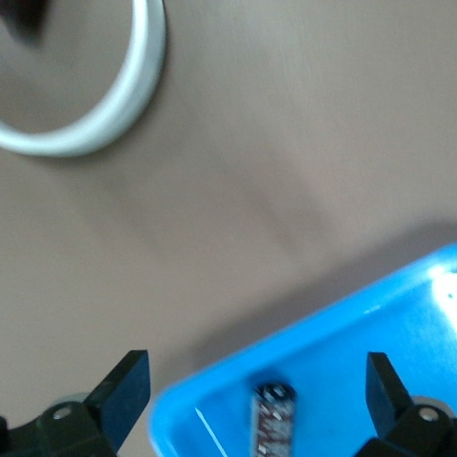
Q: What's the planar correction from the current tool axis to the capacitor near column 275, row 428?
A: 0.007 meters to the right / 0.070 meters down
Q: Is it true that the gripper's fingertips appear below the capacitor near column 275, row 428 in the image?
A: no
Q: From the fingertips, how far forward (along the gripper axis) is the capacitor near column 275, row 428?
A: 0.066 meters
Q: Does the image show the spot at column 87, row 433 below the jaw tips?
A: yes
